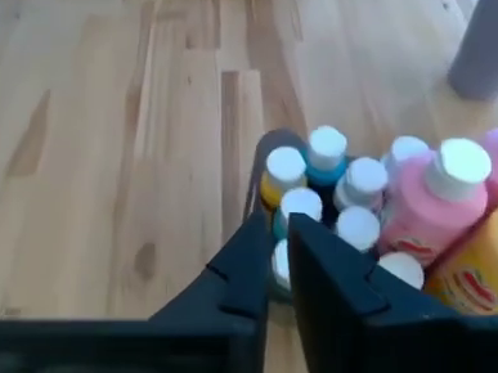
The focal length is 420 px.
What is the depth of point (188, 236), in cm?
36.7
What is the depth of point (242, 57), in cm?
49.0
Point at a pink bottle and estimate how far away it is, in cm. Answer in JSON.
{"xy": [436, 206], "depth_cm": 22.7}
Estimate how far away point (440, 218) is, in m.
0.226
